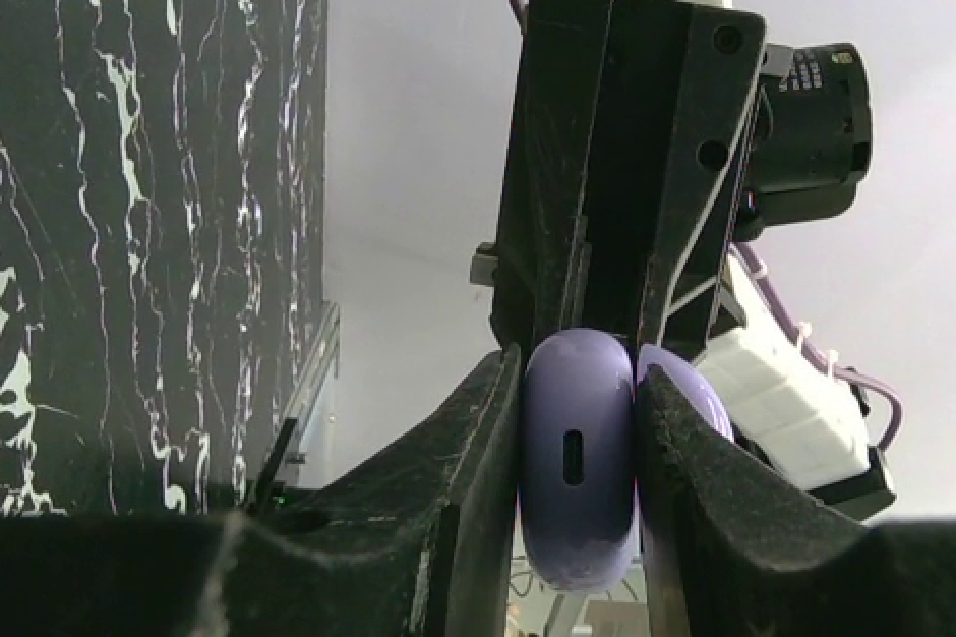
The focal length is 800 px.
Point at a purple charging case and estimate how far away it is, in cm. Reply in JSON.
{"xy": [574, 418], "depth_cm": 13.4}
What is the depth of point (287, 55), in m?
0.544
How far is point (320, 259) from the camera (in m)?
0.741
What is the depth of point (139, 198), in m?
0.324
